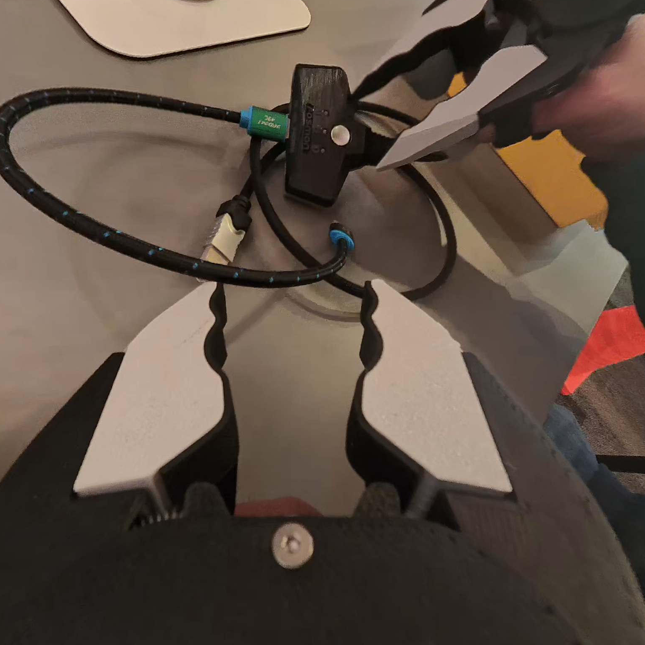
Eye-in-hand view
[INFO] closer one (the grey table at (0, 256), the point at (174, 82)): the grey table at (0, 256)
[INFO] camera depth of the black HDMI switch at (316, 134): 23cm
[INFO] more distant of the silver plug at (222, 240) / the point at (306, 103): the point at (306, 103)
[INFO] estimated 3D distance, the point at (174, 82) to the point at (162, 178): 9cm
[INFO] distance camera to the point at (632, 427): 156cm
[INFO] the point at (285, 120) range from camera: 23cm
